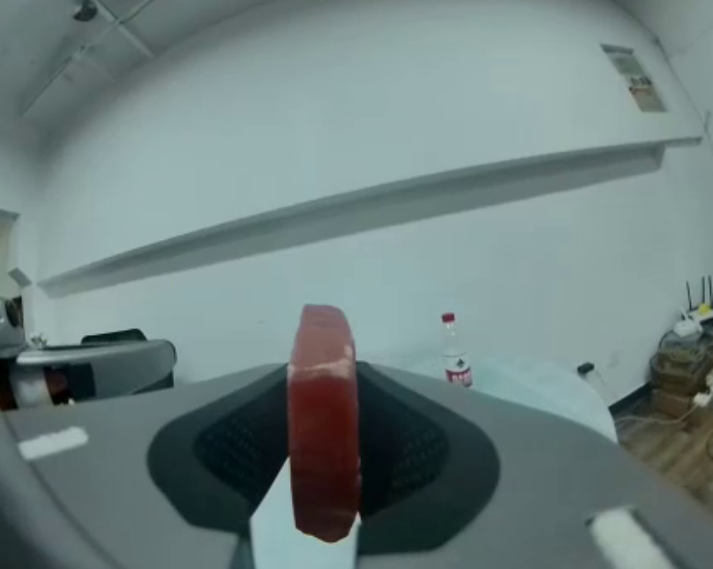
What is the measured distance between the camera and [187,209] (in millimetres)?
1104

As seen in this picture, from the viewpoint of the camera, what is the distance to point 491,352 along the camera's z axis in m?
1.136

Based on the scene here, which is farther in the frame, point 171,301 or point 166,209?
point 171,301

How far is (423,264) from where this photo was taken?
1.163m

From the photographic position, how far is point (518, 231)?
111.6 cm

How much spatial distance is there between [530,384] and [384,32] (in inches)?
67.04

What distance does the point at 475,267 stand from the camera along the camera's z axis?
114.0 cm

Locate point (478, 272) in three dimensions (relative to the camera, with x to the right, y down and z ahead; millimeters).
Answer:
(571, -44, 1139)

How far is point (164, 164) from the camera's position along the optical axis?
3.668ft

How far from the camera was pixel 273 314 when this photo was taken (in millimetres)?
1231

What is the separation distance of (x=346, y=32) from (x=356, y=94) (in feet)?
1.607

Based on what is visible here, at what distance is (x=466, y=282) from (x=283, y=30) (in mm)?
1795

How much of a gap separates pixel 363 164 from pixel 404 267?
1.667ft

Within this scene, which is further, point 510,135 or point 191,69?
point 191,69

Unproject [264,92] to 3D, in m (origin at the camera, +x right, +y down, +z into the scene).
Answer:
(-0.478, -1.016, 1.051)

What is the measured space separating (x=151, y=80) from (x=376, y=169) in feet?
6.156

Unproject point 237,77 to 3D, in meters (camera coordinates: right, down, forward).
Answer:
(-0.674, -1.187, 1.063)

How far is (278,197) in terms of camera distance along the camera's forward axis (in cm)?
105.7

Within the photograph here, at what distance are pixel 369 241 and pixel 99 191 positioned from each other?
1.926 m

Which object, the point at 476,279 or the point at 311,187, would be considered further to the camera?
the point at 476,279

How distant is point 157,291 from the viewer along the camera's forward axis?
130.8 centimetres
